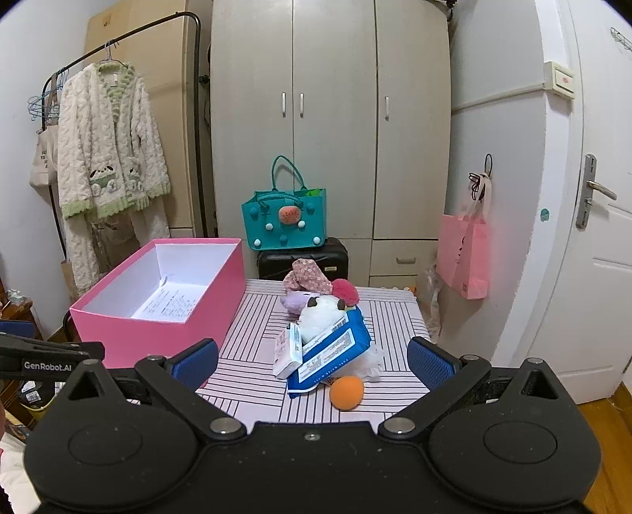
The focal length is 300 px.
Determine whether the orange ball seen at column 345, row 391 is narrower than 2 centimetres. no
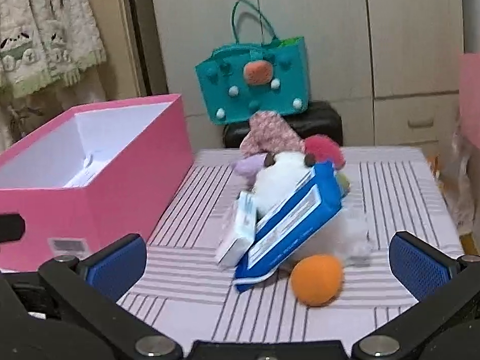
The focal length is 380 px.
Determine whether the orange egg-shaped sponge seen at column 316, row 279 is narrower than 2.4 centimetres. no
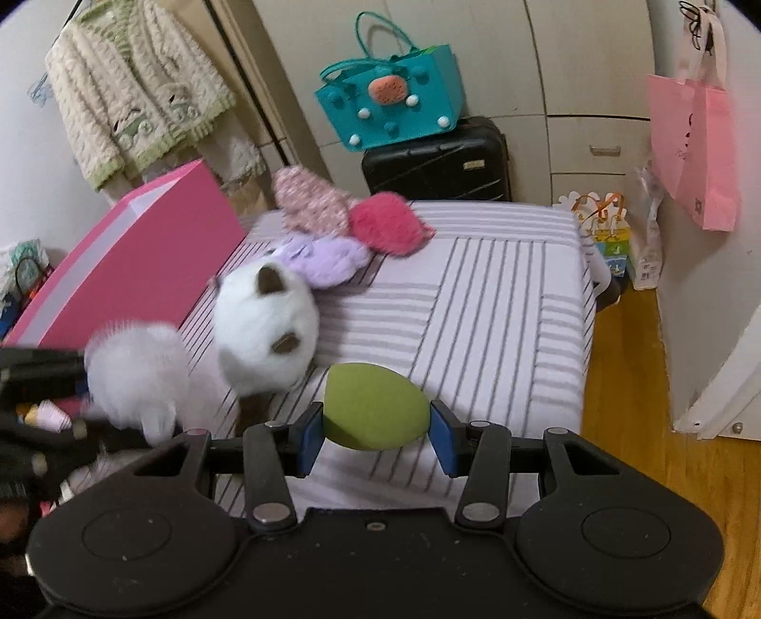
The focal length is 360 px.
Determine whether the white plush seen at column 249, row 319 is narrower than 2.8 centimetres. no
